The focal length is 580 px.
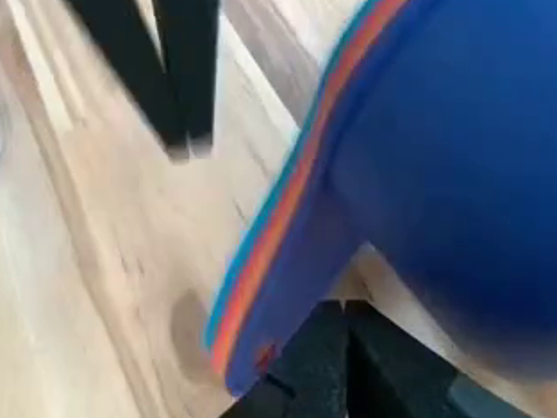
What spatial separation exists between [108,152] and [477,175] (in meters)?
0.177

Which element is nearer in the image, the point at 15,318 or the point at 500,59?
the point at 500,59

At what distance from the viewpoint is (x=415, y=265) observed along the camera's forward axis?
0.094 m

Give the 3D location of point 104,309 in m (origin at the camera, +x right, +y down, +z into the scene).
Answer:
(-0.062, 0.036, 0.209)

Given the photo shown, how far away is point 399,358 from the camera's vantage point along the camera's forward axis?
0.257 ft

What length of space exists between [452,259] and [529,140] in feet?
0.069

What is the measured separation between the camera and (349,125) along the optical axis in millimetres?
93

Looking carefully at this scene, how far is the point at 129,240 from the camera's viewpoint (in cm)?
21.1

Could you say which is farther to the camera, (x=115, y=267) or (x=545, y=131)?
(x=115, y=267)

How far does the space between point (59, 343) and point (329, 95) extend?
0.539ft

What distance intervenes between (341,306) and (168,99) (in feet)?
0.157

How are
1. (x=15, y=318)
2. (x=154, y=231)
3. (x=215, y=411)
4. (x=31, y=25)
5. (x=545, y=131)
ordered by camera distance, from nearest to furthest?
(x=545, y=131) < (x=215, y=411) < (x=154, y=231) < (x=15, y=318) < (x=31, y=25)

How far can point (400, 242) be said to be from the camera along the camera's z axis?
94mm

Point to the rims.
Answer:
(254,347)

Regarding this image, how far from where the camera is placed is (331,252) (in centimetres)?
12.9

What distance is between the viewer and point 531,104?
0.076 meters

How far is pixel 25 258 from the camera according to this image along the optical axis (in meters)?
0.237

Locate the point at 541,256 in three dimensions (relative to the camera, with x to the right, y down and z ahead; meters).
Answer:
(0.036, 0.006, 0.078)
